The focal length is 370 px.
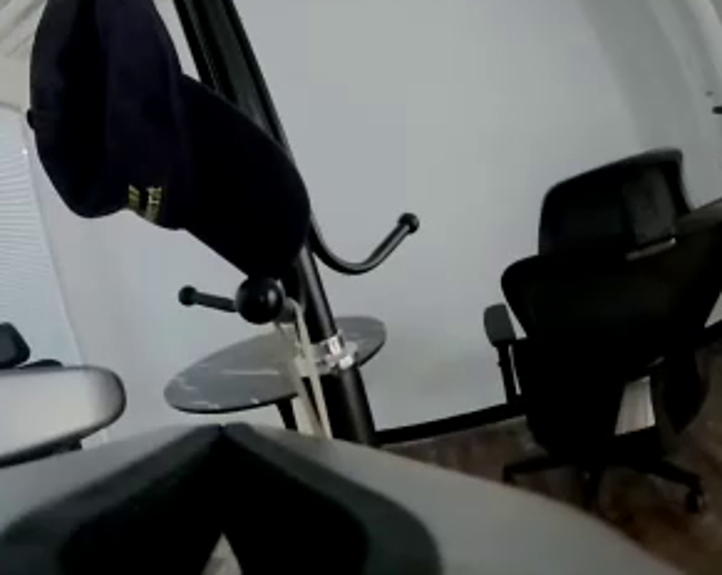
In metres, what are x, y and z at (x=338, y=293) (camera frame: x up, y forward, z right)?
(-0.028, 1.683, -0.095)

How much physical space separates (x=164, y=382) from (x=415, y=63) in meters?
2.01

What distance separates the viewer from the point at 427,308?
1674 millimetres

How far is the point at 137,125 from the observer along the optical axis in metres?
0.17

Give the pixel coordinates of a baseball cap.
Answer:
(162, 142)

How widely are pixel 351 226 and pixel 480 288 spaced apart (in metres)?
0.60

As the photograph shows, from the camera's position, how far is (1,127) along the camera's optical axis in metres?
1.22

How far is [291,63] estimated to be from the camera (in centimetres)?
152.8

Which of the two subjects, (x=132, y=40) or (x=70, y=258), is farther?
(x=70, y=258)

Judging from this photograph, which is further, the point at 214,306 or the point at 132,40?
the point at 214,306

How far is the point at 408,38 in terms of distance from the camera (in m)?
1.50

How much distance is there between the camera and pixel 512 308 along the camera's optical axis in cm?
82.3

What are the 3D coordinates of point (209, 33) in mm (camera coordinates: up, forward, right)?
(200, 236, -105)

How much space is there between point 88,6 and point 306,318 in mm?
284

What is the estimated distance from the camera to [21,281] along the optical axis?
4.271 ft

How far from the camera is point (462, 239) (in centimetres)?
162.0

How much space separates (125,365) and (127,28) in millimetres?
2128

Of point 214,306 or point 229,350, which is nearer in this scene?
point 214,306
